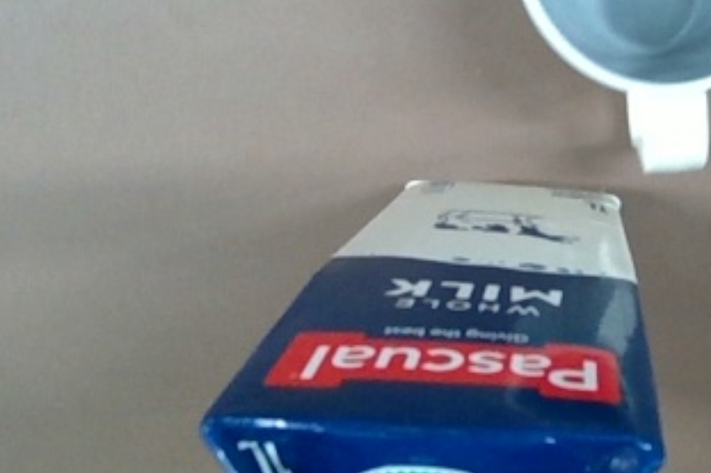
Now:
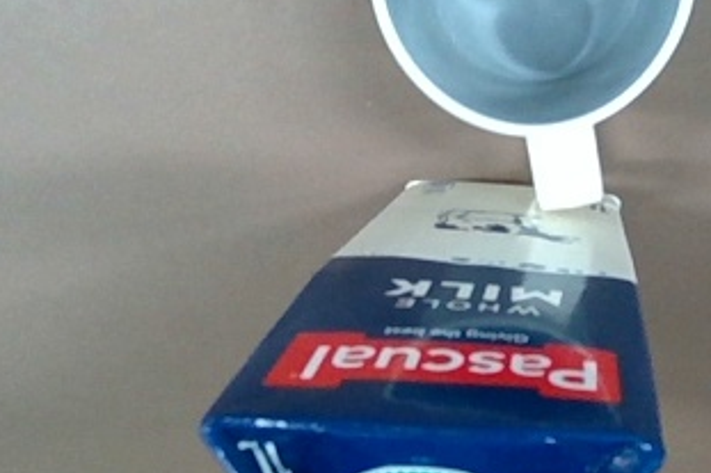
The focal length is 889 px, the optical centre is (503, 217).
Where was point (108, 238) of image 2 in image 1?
[217, 200]
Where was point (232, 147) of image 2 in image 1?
[341, 112]
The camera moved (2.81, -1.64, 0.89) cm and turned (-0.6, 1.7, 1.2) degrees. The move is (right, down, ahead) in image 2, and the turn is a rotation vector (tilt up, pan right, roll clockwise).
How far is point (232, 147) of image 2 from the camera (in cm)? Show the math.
Same point in image 1: (341, 112)
Lens distortion: small
Without the rotation = (341, 112) rotated by (0.6, -1.7, -1.2) degrees = (311, 106)
Disparity in x = 311 − 232 = 79 px
Pixels from centre = 311 − 503 = -192 px
Depth = (focal length × move right − pixels from centre × move ahead) ÷ disparity = (889 × 2.81 − (-192) × 0.89) ÷ 79 = (2498.09 − (-170.88)) ÷ 79 = 2668.97 ÷ 79 = 33.8 cm
